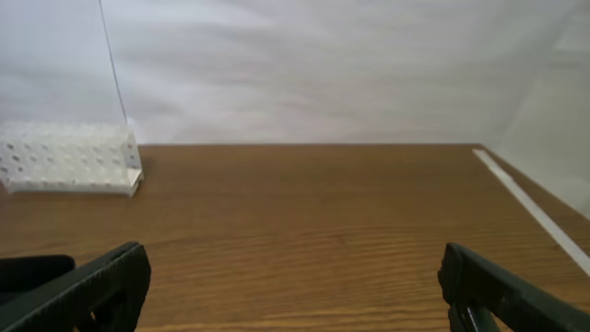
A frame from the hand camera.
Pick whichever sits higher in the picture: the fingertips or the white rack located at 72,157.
The white rack located at 72,157 is higher in the picture.

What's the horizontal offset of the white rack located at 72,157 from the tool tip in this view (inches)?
For the white rack located at 72,157: 12.9 in to the left.

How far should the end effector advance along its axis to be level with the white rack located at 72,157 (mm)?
Approximately 266 mm.

